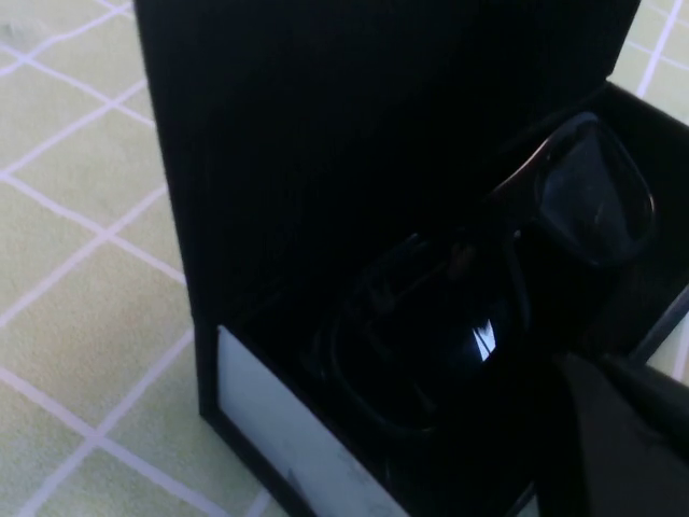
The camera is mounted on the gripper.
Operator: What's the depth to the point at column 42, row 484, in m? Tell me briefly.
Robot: I'd say 0.140m.
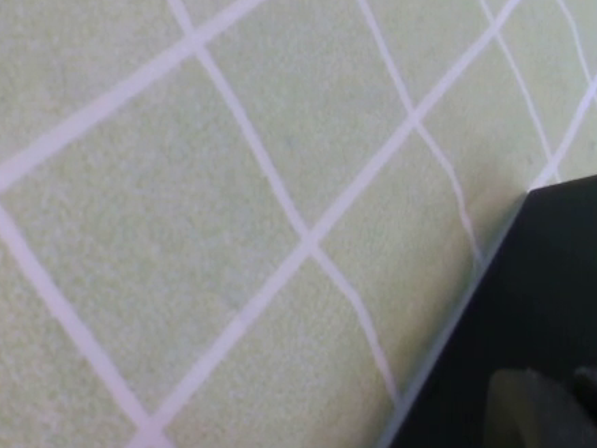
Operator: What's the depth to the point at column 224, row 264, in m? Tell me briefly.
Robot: I'd say 0.128m.
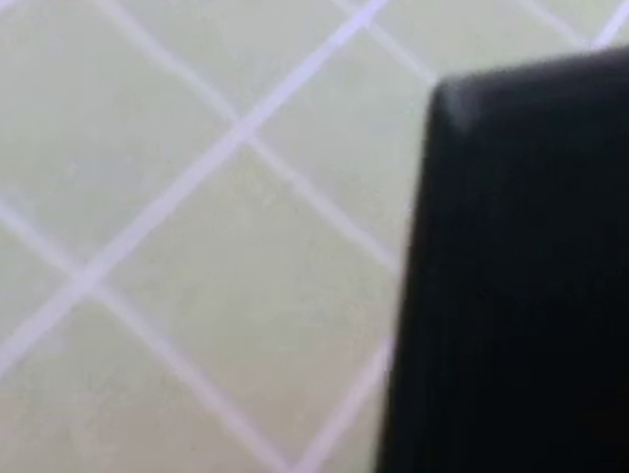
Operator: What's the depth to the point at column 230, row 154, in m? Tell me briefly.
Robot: I'd say 0.210m.
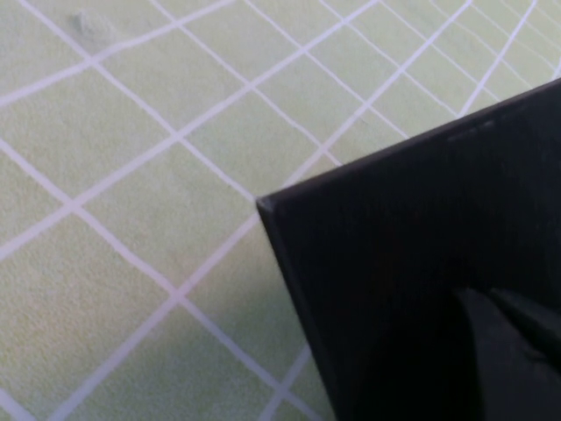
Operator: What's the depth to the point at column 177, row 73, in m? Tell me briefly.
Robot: I'd say 0.203m.
